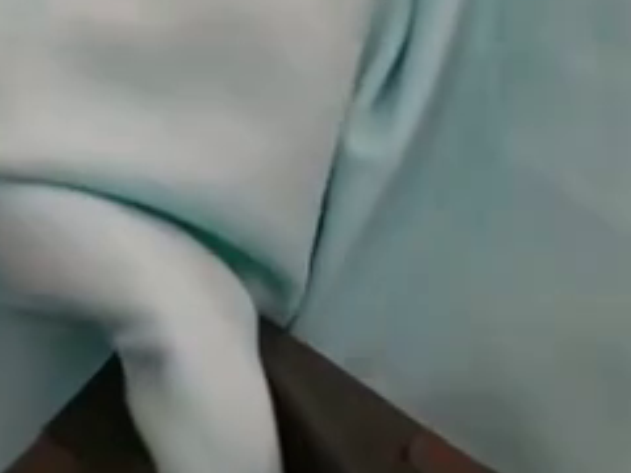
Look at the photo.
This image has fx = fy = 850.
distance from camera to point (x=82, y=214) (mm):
84
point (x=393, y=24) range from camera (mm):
122
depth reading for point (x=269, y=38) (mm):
101
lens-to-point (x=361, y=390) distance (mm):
84
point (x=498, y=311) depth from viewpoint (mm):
132
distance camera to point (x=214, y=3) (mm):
98
